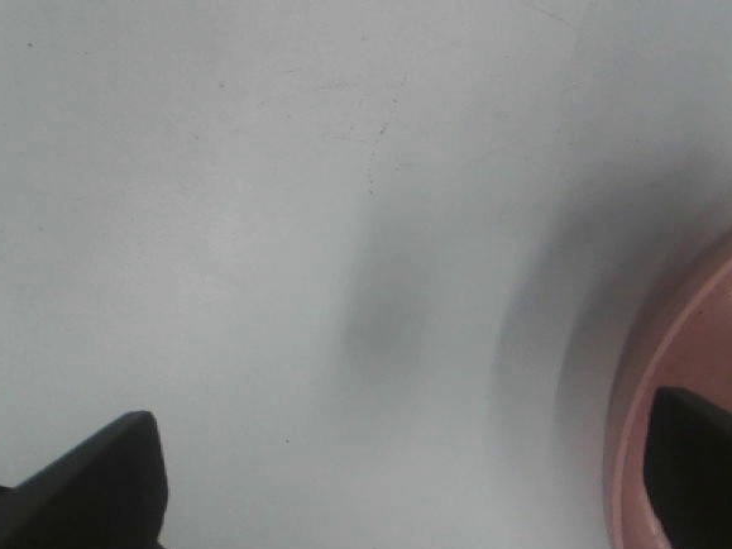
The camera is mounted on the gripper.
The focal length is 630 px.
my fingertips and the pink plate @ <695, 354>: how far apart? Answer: approx 165 millimeters
